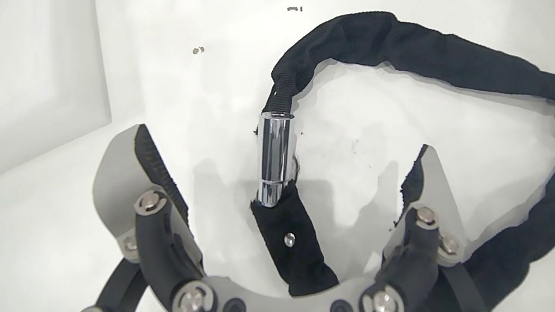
| grip width for the chrome cylinder (inches) | 0.8 |
| nearer the camera, the foam tray or the chrome cylinder | chrome cylinder |
| estimated 3D distance, the chrome cylinder at [275, 157] to the foam tray at [30, 9] (inches) | 8.8 |
| the chrome cylinder long side (inches) | 1.9 |
